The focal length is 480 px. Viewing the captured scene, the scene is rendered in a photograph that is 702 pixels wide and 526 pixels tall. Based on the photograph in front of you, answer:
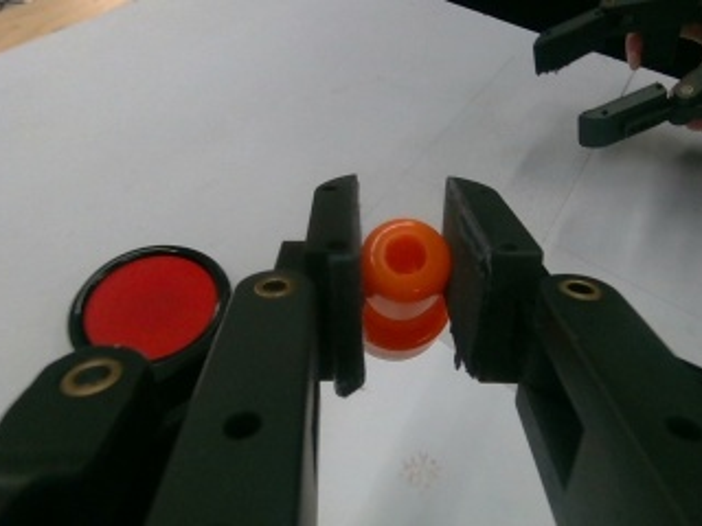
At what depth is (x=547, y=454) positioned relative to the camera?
0.073 metres

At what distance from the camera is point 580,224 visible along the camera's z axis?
0.916 ft

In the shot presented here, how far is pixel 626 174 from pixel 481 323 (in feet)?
0.936

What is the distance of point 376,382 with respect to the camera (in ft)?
0.688

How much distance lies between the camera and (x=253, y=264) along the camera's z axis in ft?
0.804

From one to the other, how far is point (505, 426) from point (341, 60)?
0.296 metres

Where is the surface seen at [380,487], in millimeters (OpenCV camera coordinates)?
(12, 87, 183)

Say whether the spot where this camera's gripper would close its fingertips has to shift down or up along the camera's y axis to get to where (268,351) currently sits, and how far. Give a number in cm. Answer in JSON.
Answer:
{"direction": "down", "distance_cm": 1.6}

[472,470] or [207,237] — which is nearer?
[472,470]

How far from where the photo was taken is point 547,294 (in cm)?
7.6

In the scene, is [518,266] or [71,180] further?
[71,180]

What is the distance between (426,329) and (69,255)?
207 mm

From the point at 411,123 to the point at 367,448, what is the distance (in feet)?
0.728

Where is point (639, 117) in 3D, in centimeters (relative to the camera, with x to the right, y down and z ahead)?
(14.2, -7.2, 22.7)

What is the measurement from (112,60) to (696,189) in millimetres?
416

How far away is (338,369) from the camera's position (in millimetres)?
88

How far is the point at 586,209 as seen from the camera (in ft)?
0.944

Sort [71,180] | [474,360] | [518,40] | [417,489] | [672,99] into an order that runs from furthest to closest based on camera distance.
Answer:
[518,40] > [71,180] > [672,99] > [417,489] > [474,360]

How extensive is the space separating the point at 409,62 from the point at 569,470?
364mm

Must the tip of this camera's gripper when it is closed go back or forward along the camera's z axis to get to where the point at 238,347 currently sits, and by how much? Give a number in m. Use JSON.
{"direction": "back", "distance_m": 0.042}

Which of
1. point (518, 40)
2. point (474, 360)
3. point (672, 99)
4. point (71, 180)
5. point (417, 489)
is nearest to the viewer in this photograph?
point (474, 360)

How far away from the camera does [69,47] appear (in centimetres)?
35.5

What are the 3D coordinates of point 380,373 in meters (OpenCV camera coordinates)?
(0.013, 0.049, 0.212)

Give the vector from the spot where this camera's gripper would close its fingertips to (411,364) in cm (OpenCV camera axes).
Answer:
(1.9, 5.1, 10.9)

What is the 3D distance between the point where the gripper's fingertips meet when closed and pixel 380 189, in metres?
0.183

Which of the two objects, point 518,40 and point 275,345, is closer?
point 275,345

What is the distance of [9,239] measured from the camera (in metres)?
0.245
